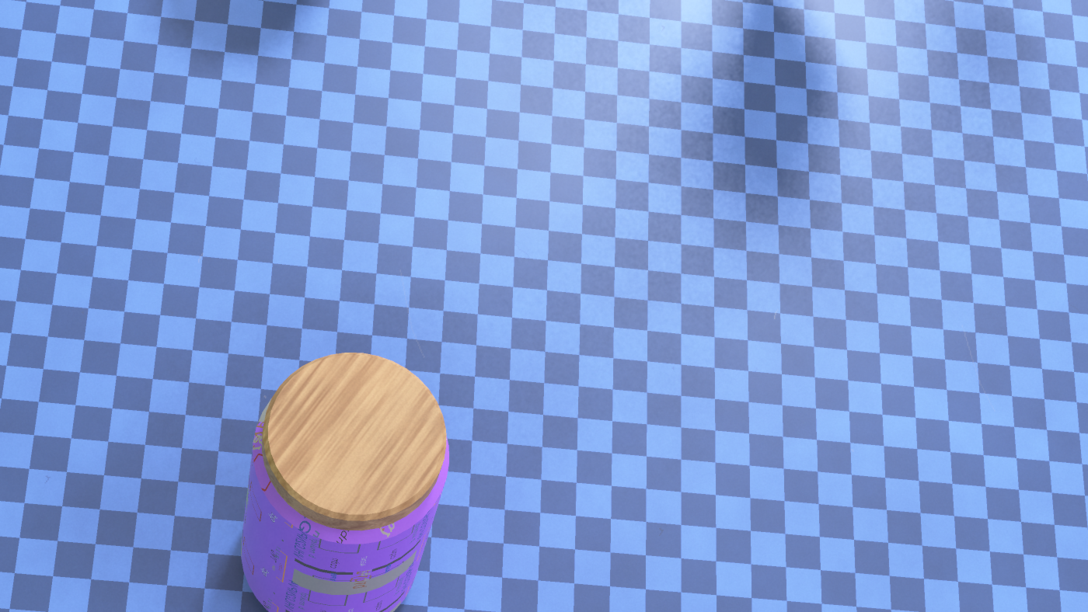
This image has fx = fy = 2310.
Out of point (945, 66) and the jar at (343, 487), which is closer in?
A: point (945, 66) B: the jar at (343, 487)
B
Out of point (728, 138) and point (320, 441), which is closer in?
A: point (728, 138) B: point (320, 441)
B
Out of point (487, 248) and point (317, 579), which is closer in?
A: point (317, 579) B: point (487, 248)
A
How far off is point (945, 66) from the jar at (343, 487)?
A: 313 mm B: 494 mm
B
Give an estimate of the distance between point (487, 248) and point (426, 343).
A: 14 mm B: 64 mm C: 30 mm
B
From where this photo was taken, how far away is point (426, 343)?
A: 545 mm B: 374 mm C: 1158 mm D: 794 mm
C
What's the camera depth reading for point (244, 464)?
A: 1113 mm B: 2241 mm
A
